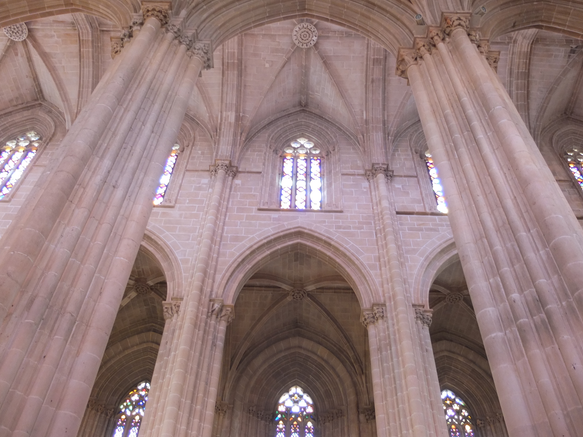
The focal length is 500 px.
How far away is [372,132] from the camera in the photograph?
50.3ft

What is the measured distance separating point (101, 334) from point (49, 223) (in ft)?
4.00

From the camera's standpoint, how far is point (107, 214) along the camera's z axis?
573cm

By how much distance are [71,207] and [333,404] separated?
11503mm

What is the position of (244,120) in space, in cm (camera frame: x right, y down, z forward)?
(-146, -307, 1574)

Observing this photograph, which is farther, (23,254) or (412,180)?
(412,180)

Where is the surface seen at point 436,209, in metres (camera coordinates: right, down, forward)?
(3.89, -0.25, 13.53)

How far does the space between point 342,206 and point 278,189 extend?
205 cm

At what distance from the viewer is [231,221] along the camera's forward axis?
12941 millimetres

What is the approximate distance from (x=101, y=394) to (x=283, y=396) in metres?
5.40

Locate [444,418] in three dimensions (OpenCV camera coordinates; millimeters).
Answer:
(2771, 3628, 9111)

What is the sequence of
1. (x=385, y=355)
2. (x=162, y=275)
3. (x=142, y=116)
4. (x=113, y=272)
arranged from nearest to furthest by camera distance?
(x=113, y=272), (x=142, y=116), (x=385, y=355), (x=162, y=275)

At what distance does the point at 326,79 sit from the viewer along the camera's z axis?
16032 millimetres

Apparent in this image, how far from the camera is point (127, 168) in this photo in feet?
20.7

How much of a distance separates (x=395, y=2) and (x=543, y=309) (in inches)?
290

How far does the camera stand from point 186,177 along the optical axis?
46.7 feet

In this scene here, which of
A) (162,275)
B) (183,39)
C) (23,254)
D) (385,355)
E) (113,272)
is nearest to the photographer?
(23,254)

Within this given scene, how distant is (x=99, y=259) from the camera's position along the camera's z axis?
5.38 m

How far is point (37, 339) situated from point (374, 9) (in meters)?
8.79

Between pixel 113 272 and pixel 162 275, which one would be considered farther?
pixel 162 275

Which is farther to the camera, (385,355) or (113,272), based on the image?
(385,355)

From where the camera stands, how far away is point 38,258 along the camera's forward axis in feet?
15.8

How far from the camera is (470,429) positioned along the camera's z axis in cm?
1478
